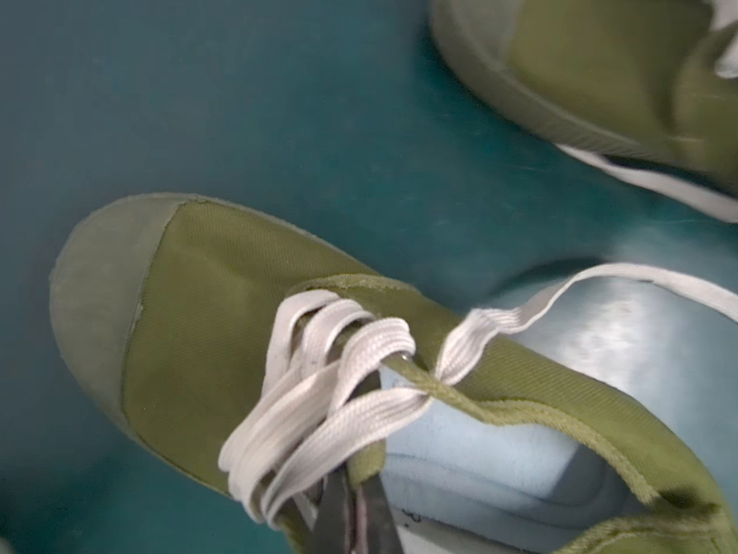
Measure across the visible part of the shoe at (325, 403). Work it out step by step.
True size ≈ 26.1 cm
Endpoints: (67, 364), (701, 462)
Apparent size = √((701 − 67)² + (462 − 364)²) = 642 px
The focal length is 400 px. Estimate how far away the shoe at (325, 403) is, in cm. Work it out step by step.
Depth = focal length × true size ÷ apparent size = 400 × 26.1 ÷ 642 = 16.3 cm
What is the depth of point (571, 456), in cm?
16.4
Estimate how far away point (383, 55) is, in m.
0.197
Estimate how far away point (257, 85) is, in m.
0.192
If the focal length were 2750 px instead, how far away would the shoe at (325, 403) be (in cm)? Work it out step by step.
Depth = focal length × true size ÷ apparent size = 2750 × 26.1 ÷ 642 = 111.8 cm
